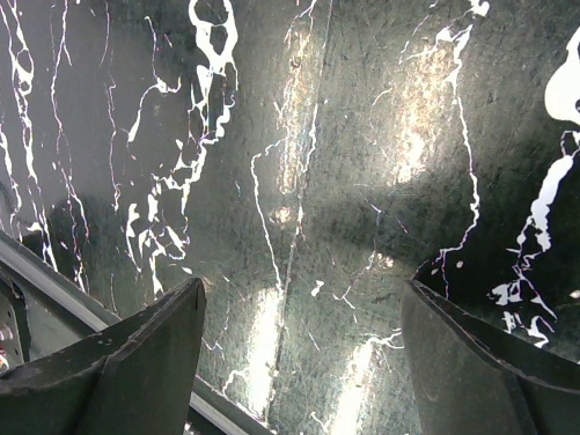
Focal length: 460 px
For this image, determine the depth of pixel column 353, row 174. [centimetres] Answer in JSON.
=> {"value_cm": 15.1}
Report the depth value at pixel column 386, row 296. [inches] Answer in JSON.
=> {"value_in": 6.1}
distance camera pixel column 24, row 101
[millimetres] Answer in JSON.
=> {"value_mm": 278}
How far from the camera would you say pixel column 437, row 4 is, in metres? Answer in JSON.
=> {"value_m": 0.121}
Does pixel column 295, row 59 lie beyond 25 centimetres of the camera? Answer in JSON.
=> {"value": false}
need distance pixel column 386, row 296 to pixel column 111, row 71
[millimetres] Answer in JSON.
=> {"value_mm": 164}
